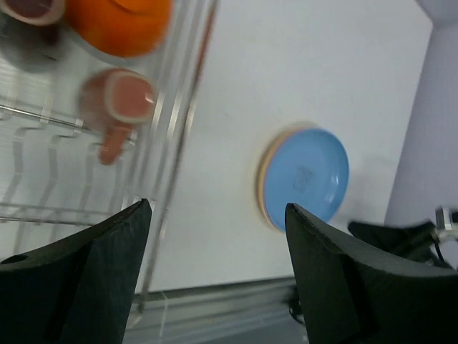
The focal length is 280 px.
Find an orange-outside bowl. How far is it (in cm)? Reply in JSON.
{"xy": [123, 28], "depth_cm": 27.6}
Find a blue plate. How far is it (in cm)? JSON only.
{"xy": [308, 171], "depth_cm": 53.3}
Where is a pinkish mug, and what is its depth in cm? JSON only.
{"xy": [117, 98], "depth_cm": 23.6}
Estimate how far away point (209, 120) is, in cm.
42.1
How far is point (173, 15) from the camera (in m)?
0.365
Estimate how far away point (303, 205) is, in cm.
54.3
